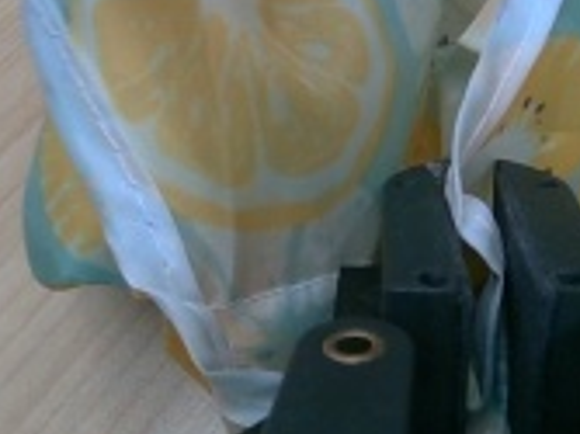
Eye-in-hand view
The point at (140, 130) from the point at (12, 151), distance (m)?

~0.110 m

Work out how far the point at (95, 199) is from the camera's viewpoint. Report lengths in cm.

Estimated at 9.7 cm.

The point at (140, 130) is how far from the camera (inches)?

3.6 in or so.

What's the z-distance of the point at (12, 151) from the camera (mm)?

Maybe 189 mm.

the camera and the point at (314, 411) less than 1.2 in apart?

Nope

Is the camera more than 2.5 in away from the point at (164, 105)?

Yep

